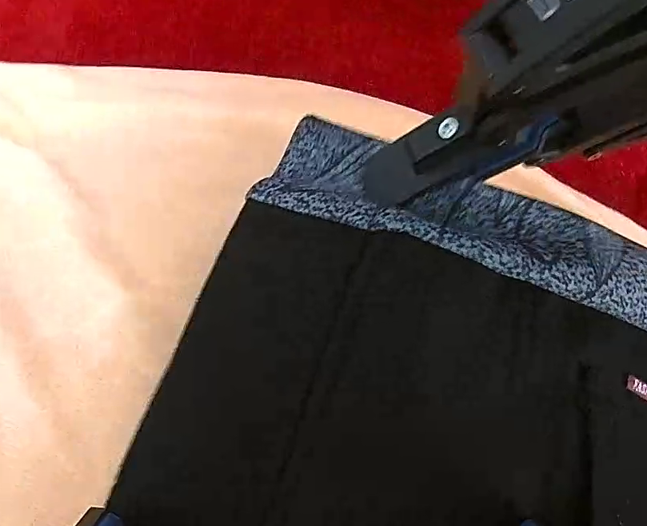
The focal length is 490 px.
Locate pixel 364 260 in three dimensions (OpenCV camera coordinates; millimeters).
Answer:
(12, -1, 146)

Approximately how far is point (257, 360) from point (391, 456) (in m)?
0.04

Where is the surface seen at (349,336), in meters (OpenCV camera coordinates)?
(0.007, 0.020, 0.131)

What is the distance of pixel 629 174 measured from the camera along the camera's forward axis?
7.52 inches

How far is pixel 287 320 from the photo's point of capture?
0.439ft

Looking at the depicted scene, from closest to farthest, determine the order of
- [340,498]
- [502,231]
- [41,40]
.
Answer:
[340,498] < [502,231] < [41,40]

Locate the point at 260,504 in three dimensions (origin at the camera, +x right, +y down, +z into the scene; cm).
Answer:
(-1.5, 5.5, 10.4)

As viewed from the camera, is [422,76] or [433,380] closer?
[433,380]

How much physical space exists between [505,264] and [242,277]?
0.08 m

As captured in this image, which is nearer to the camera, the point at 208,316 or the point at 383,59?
the point at 208,316

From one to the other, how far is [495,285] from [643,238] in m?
0.11

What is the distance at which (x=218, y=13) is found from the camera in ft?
0.63

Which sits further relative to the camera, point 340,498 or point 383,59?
point 383,59

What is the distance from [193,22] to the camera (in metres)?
0.20

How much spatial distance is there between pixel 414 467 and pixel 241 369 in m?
0.05

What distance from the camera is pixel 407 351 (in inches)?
5.06

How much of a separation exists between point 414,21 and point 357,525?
0.18 metres

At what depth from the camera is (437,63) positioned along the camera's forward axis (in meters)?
0.20

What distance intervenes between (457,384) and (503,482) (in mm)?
29

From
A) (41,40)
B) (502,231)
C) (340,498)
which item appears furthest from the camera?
(41,40)

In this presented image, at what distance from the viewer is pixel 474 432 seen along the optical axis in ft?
0.38

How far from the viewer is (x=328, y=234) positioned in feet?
0.50

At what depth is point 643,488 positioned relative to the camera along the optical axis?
0.11 meters
